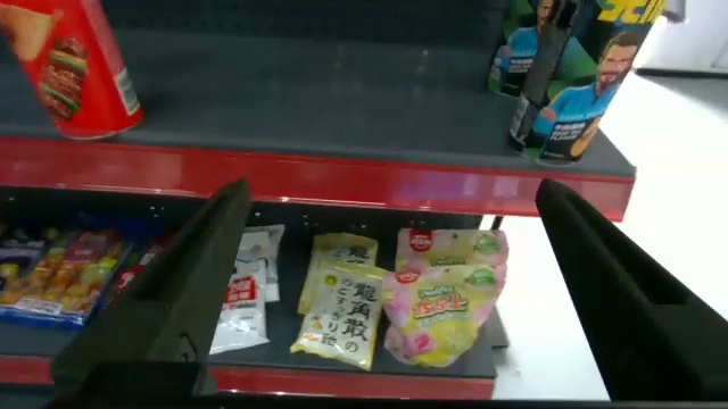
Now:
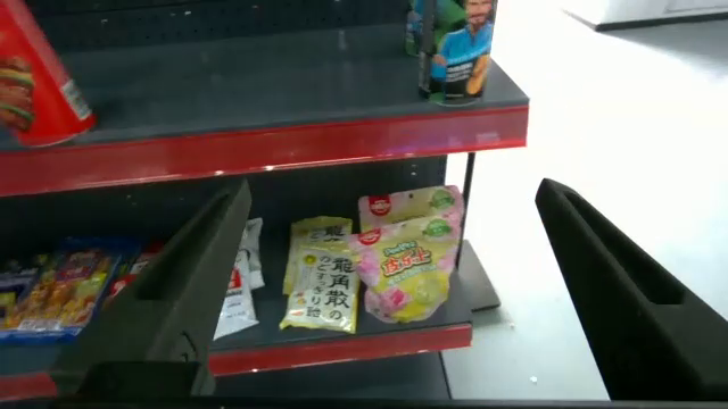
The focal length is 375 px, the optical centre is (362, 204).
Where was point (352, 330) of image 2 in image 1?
[367, 366]
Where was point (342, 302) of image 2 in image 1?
[360, 334]
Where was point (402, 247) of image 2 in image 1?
[438, 290]
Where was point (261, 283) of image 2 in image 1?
[276, 297]
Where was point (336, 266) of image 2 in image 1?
[357, 292]
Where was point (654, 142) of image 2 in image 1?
[687, 200]
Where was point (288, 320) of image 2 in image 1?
[300, 345]
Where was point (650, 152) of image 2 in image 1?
[681, 210]
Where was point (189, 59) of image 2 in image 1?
[247, 56]
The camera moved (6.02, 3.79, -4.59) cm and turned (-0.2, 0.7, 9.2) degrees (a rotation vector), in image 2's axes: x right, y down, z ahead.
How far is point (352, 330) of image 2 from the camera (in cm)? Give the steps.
In image 1: (367, 366)
Lens distortion: small
Corrected for the turn = (367, 366) rotated by (0.2, -0.7, -9.2) degrees = (388, 362)
Parallax in x = 388 - 352 = 36 px
Pixels from centre = 388 - 362 = 26 px
Depth = (focal length · move right - pixels from centre · move ahead) / parallax = (375 · 6.02 - 26 · (-4.59)) / 36 = (2257.5 - (-119.34)) / 36 = 2376.84 / 36 = 66.0 cm
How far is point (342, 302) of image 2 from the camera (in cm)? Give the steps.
In image 1: (360, 334)
Lens distortion: small
Corrected for the turn = (360, 334) rotated by (0.2, -0.7, -9.2) degrees = (376, 332)
Parallax in x = 376 - 342 = 34 px
Pixels from centre = 376 - 362 = 14 px
Depth = (focal length · move right - pixels from centre · move ahead) / parallax = (375 · 6.02 - 14 · (-4.59)) / 34 = (2257.5 - (-64.26)) / 34 = 2321.76 / 34 = 68.3 cm
